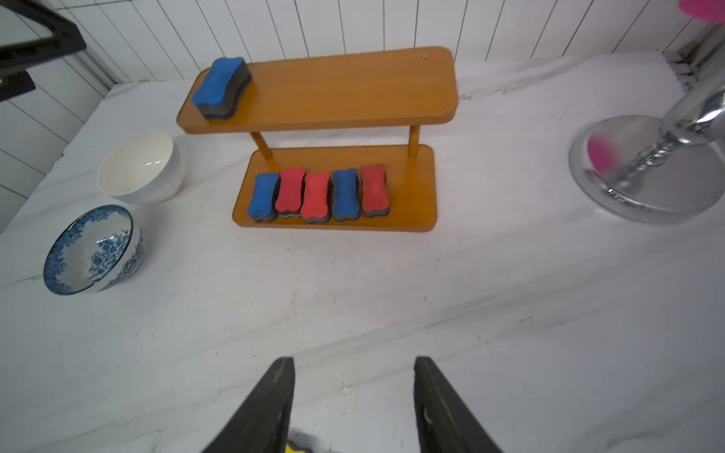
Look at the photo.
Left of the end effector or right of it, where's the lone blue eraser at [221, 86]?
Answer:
In this image, the lone blue eraser at [221, 86] sits on the gripper's left.
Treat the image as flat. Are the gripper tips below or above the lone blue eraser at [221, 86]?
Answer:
The gripper tips appear below the lone blue eraser at [221, 86] in the image.
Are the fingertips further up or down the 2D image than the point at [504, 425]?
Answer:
In the 2D image, the fingertips appear further up.
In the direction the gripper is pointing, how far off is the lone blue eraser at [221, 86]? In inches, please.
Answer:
The lone blue eraser at [221, 86] lies ahead of the gripper tips, along the gripper axis, by 9.2 in.
